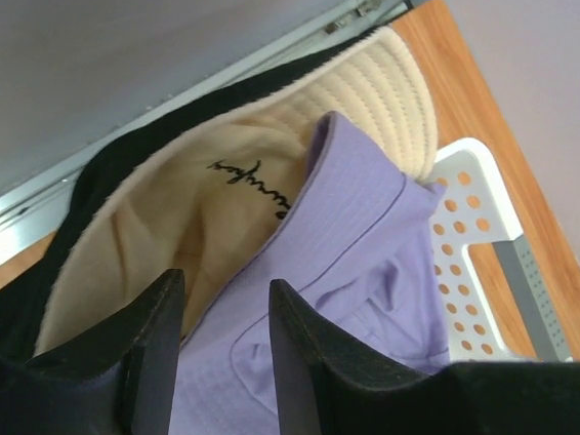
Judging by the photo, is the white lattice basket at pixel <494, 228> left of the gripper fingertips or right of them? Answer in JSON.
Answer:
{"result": "right"}
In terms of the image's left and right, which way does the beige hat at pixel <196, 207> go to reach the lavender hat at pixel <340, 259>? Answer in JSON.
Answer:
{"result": "right"}
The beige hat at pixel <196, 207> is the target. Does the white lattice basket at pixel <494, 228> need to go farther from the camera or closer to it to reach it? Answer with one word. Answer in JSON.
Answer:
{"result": "closer"}
